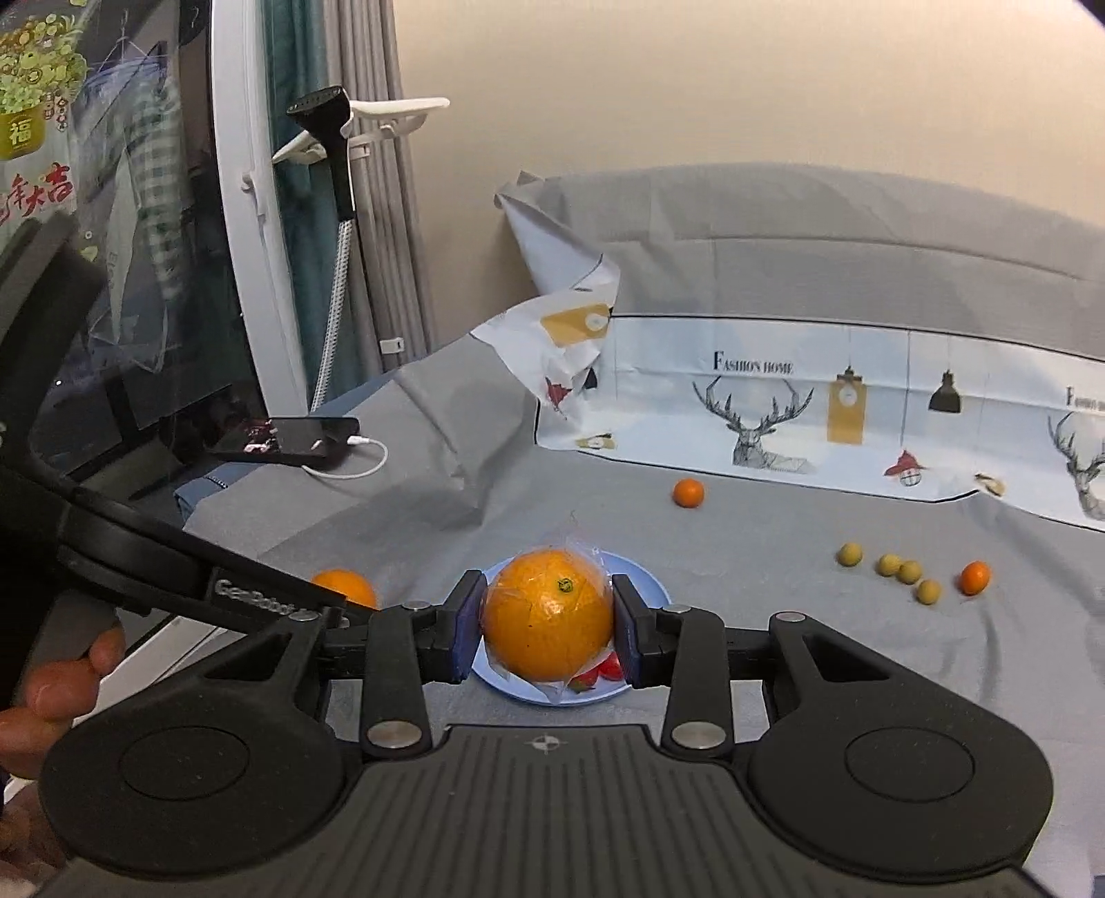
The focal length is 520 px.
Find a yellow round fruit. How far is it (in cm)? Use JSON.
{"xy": [550, 603], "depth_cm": 11.2}
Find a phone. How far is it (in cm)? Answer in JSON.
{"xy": [270, 441], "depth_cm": 46.7}
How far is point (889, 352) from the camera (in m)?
0.63
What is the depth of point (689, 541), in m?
0.57
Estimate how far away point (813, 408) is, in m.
0.71
